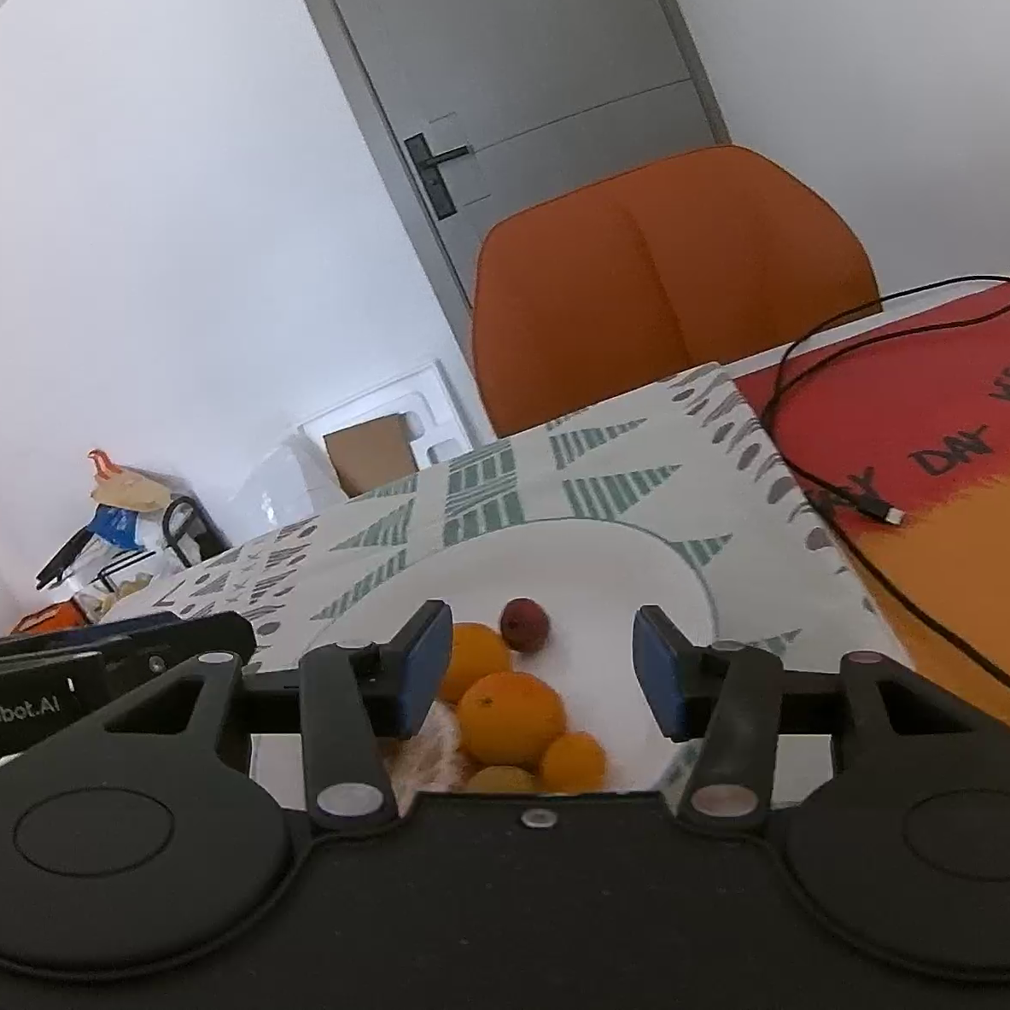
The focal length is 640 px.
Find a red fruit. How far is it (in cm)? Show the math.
Pixel: (522, 626)
Endpoints: (524, 598), (524, 652)
Size in the image = 652 - 598 = 54 px
Actual size ≈ 2.5 cm
Depth = focal length × actual size / size in the image = 640 × 2.5 / 54 = 29.6 cm
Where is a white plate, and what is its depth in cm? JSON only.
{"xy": [589, 572], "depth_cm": 29.1}
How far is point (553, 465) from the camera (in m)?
0.448
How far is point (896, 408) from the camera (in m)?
0.355
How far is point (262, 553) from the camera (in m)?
0.527
